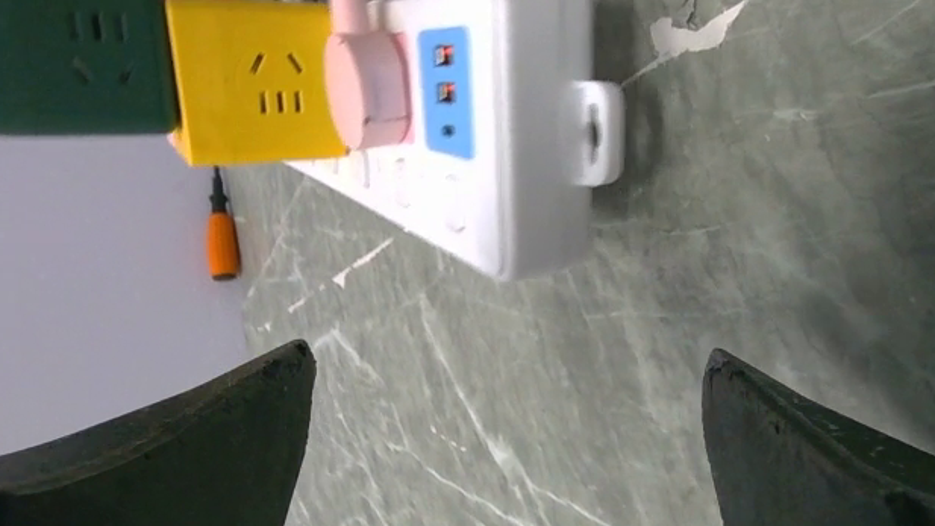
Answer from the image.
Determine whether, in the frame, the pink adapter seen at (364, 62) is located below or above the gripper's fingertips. Above
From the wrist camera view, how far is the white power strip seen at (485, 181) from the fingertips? ~0.049 m
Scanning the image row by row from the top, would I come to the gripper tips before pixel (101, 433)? Yes
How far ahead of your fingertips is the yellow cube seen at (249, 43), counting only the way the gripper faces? ~0.135 m
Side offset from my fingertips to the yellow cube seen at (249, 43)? Left by 0.099 m
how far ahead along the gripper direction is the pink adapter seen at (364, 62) ~0.091 m
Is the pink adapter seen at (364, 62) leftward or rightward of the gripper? Left
